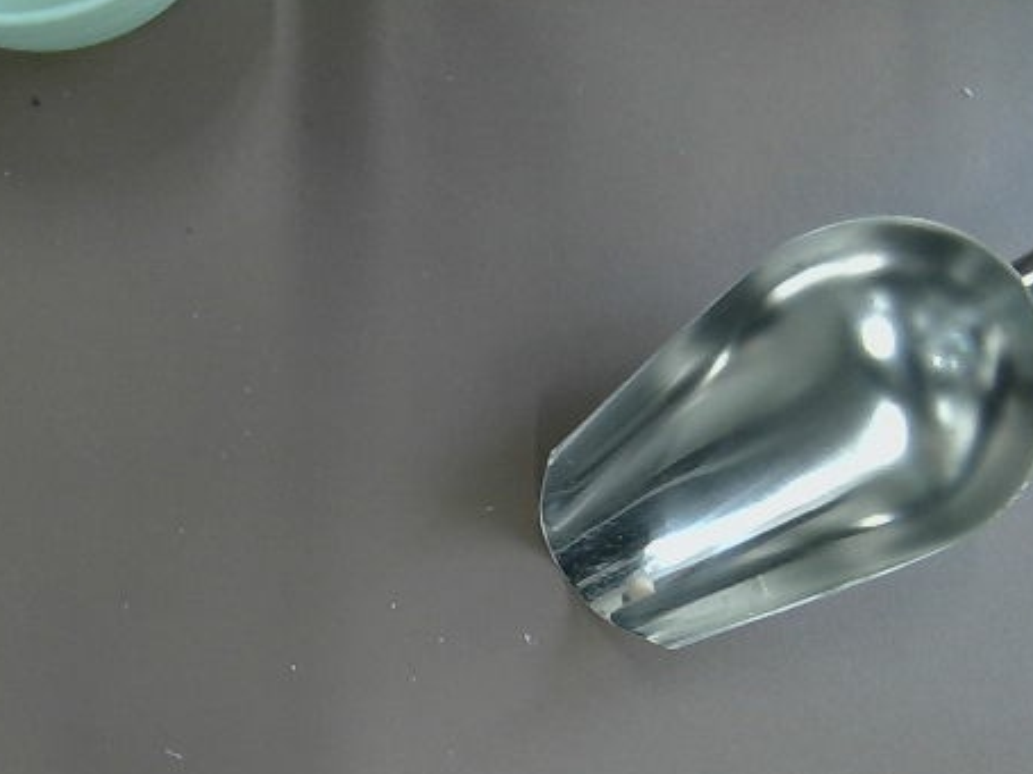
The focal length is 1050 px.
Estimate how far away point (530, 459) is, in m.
0.34
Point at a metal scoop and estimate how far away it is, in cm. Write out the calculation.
Pixel: (802, 434)
Endpoints: (790, 244), (912, 564)
Apparent size = √((912 - 790)² + (564 - 244)²) = 342 px
Real size ≈ 10.2 cm
Depth = focal length × real size / apparent size = 1050 × 10.2 / 342 = 31.3 cm
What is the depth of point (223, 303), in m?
0.34
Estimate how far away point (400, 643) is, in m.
0.34
